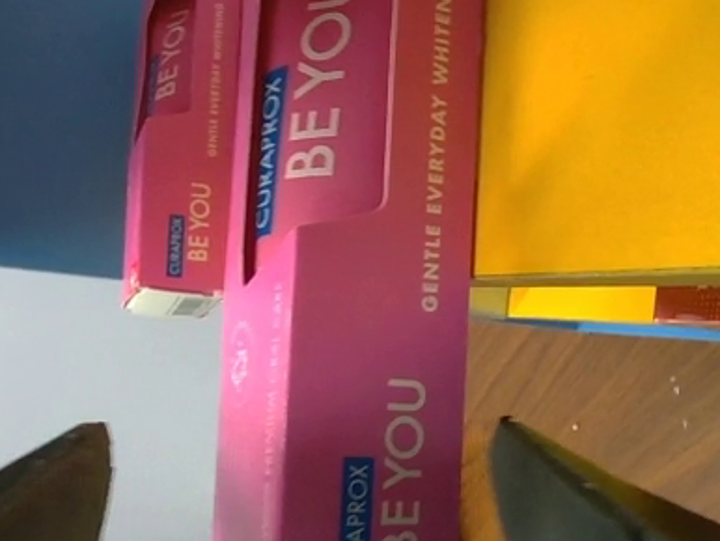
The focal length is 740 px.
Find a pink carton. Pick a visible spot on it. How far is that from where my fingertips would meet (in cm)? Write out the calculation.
Where the fingertips would meet: at (298, 439), depth ≈ 14.9 cm
Pink carton: at (347, 306), depth ≈ 11.5 cm
Forward = object depth - fingertip depth = 11.5 - 14.9 = -3.4 cm
Right of the fingertips ≈ 0.8 cm
Down from the fingertips ≈ -2.5 cm
Total distance = sqrt(forward^2 + right^2 + down^2) = sqrt((-3.4)^2 + 0.8^2 + (-2.5)^2) = 4.3 cm
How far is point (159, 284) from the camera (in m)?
0.25
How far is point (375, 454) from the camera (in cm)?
11.6
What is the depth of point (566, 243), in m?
0.10
